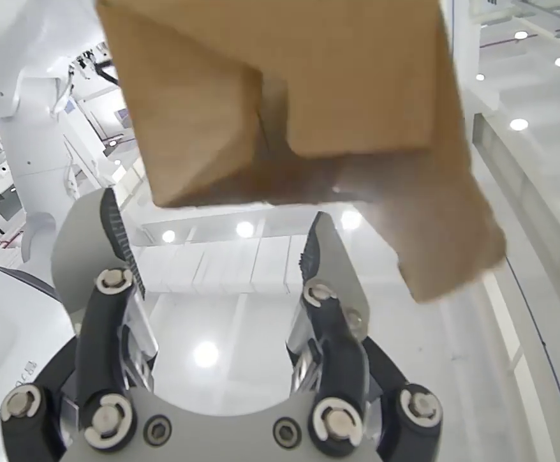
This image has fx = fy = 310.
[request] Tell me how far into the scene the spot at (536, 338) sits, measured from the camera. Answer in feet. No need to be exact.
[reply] 14
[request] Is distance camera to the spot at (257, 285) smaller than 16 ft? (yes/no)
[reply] No
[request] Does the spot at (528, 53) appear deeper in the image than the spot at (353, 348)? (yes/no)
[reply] Yes
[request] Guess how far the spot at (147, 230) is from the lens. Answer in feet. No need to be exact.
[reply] 24
